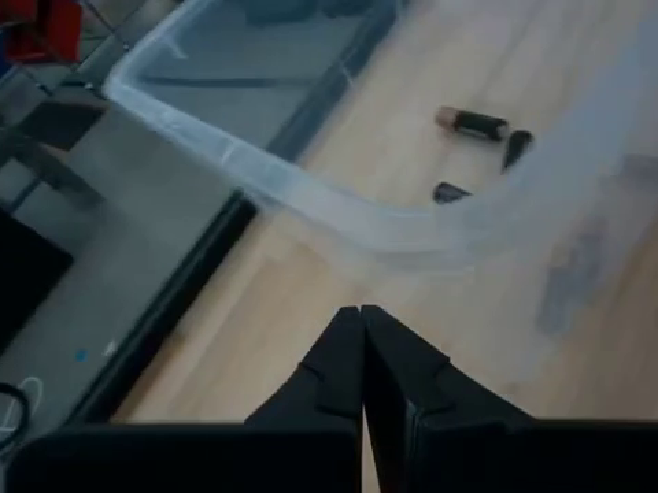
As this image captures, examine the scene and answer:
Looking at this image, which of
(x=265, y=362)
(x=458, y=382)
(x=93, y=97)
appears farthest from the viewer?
(x=93, y=97)

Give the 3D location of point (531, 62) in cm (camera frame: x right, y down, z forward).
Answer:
(14.7, -13.5, 32.9)

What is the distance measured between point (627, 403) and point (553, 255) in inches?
3.12

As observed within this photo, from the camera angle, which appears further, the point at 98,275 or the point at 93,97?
the point at 93,97

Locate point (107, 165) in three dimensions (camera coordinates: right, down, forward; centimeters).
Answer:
(-131.4, -48.3, 257.7)

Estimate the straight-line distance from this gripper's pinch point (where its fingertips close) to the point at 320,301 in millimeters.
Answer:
178

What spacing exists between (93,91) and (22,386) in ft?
7.00

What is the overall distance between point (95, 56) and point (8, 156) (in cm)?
175.5

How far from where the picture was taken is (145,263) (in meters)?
1.88

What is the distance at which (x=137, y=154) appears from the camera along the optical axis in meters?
2.50

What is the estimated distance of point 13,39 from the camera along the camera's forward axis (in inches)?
104.91

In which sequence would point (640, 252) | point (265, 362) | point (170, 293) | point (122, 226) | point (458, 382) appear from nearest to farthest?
point (458, 382) < point (640, 252) < point (265, 362) < point (170, 293) < point (122, 226)

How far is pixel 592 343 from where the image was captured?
0.21 m

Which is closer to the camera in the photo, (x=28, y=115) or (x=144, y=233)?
(x=144, y=233)

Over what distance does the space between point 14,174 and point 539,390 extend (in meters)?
2.71

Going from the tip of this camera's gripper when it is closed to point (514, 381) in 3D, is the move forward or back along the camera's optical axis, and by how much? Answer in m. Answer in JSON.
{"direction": "forward", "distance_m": 0.101}

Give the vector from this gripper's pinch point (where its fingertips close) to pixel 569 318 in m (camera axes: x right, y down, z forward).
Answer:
(0.110, 0.015, 0.107)

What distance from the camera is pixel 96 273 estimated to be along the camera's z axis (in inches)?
77.95

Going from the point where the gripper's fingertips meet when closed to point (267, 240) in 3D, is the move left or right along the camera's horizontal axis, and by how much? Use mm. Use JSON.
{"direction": "left", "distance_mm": 53}

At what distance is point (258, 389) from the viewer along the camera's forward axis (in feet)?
0.88

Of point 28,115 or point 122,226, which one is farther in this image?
point 28,115

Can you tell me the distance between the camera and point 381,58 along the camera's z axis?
41.8 centimetres

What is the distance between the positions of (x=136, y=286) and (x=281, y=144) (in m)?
1.65

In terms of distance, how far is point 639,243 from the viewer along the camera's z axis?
8.77 inches

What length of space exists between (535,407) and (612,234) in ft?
0.32

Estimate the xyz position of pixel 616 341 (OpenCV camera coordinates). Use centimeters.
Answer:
(12.9, 4.3, 20.3)

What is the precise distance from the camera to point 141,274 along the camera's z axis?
6.061 feet
